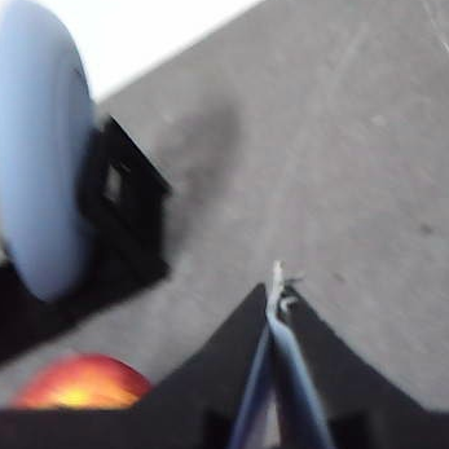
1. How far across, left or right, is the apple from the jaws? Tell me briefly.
About 0.082 m to the left.
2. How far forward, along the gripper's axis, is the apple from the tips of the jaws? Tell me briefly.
0.095 m more.
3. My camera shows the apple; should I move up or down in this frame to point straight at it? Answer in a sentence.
It's down.
